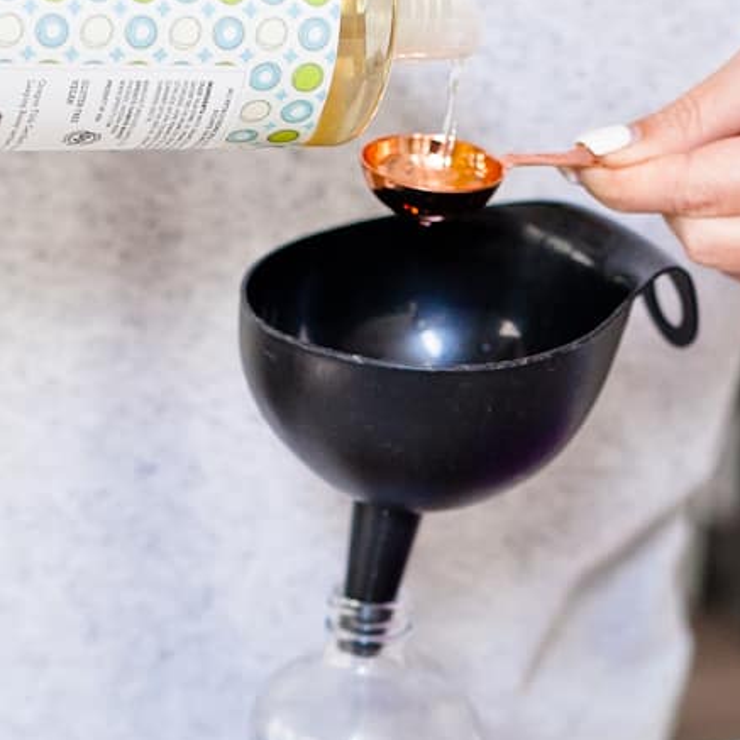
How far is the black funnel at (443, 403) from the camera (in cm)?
83.2
